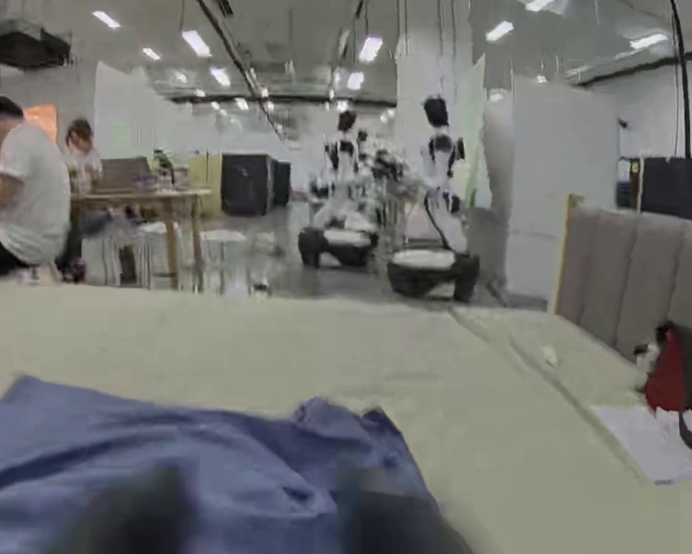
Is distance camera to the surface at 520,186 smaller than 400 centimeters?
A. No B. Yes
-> B
